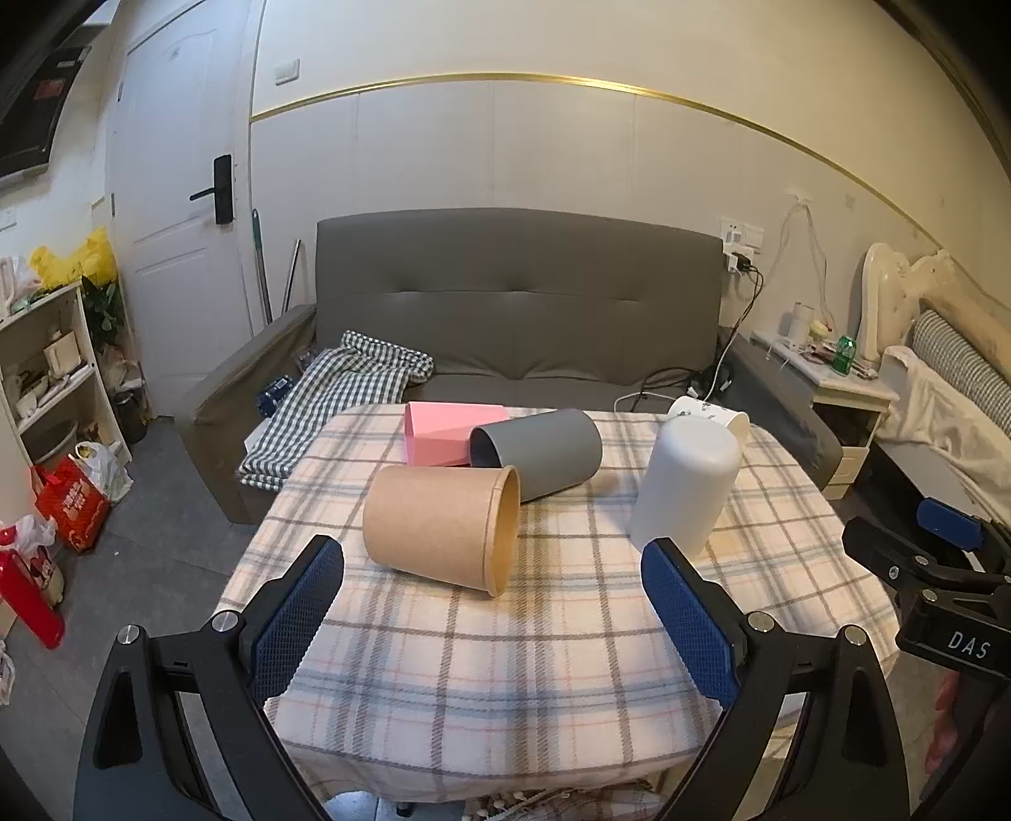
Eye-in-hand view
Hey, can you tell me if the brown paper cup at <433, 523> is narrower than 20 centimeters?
Yes.

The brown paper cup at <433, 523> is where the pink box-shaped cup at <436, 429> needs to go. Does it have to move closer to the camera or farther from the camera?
Closer.

